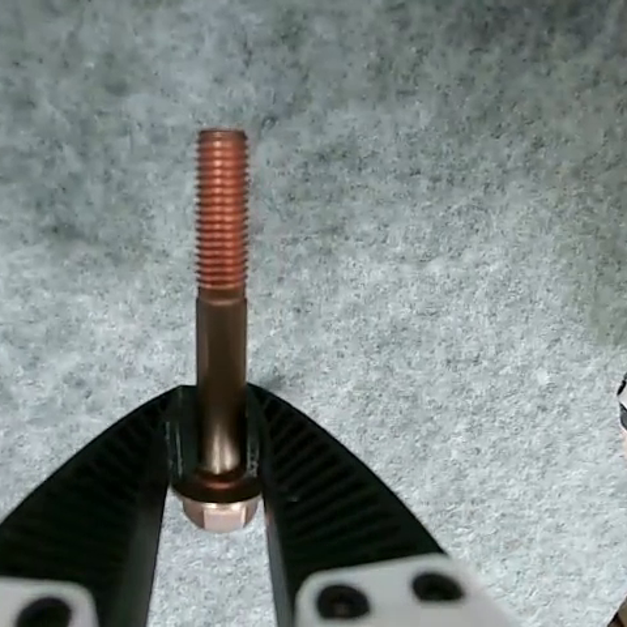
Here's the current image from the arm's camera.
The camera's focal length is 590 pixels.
| longest side of the copper bolt at (222,149) | 2.6 inches |
| the copper bolt at (222,149) camera range | 4.1 inches |
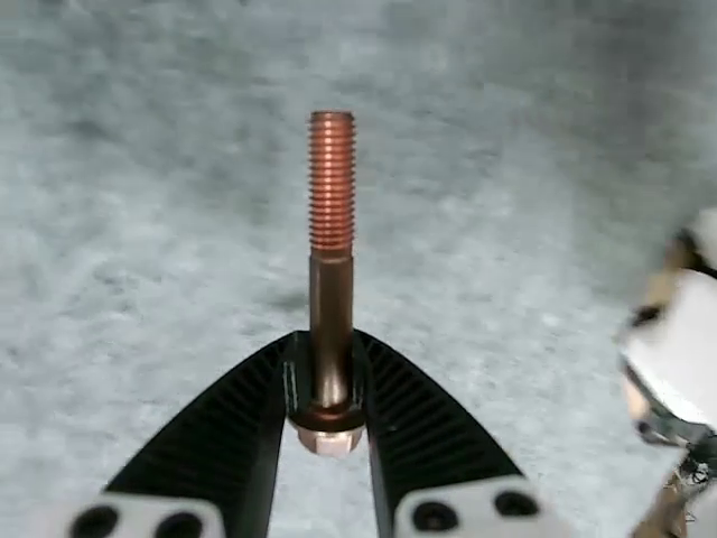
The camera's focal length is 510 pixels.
| the copper bolt at (332,126) camera range | 4.2 inches |
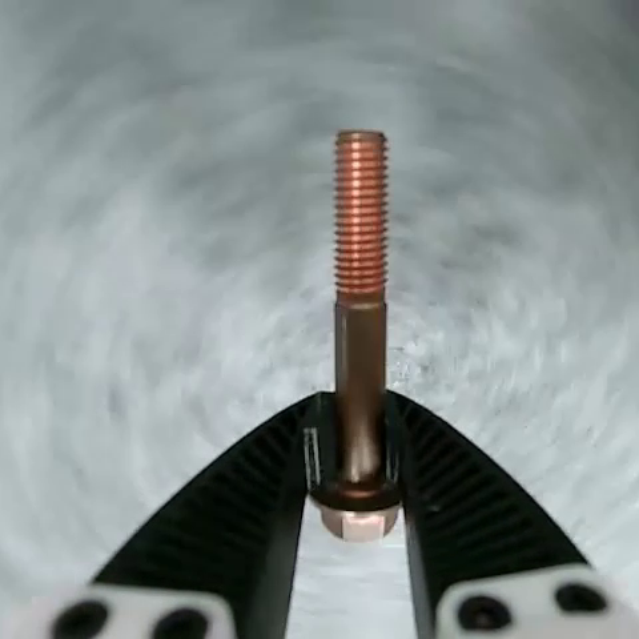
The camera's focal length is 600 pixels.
| the copper bolt at (360,149) camera range | 4.2 inches |
